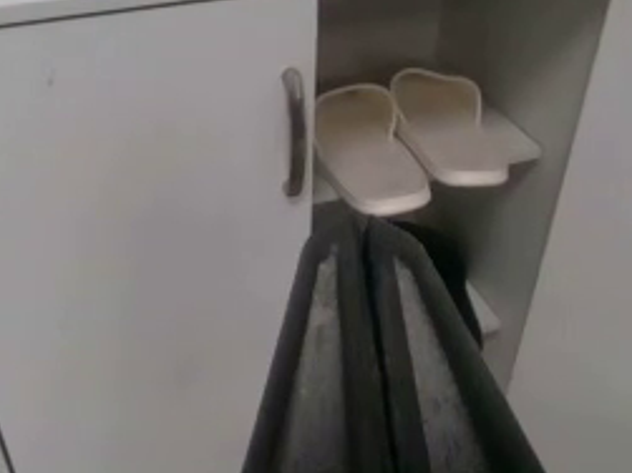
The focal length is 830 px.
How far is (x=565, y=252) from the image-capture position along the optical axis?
2.590 ft

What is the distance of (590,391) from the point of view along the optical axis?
0.86m

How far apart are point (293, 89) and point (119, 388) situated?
274mm

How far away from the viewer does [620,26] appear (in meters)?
0.66

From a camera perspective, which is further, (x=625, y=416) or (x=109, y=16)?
(x=625, y=416)

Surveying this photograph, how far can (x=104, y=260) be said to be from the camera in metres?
0.56

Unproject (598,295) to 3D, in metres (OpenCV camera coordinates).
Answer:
(0.269, 0.057, 0.794)

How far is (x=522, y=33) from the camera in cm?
78.0

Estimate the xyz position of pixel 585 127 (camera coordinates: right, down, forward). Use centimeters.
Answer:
(22.9, -9.2, 71.6)

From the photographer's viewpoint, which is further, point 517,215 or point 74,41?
point 517,215

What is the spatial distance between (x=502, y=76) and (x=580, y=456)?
1.386 feet

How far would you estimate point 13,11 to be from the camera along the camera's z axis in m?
0.45

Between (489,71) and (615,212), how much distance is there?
0.20m

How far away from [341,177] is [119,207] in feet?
0.71

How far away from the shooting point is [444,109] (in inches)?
30.80

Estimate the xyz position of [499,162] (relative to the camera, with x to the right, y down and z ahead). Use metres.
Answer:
(0.160, -0.064, 0.730)

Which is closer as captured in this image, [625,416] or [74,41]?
[74,41]

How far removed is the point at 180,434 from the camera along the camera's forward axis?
2.302 feet

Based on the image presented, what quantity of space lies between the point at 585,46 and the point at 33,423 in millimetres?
531

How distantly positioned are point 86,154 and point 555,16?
1.416 feet

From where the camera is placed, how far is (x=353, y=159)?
0.72 m
